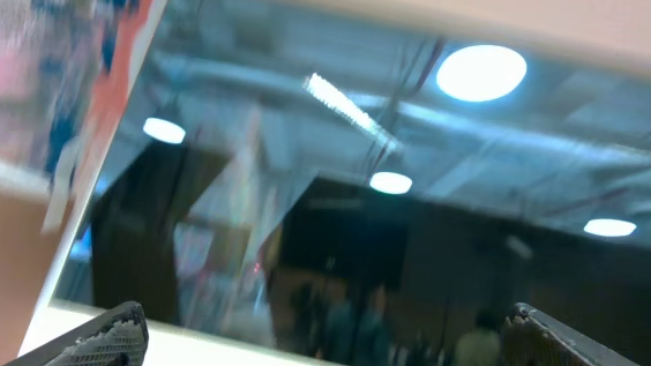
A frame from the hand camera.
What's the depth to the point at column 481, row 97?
96.2 centimetres

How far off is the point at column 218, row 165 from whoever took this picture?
91.1 centimetres

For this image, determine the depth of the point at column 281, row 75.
98.7 centimetres

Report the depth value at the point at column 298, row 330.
82.4 centimetres

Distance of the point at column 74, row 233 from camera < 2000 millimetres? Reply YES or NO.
YES

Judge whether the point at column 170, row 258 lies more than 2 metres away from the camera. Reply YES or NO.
NO

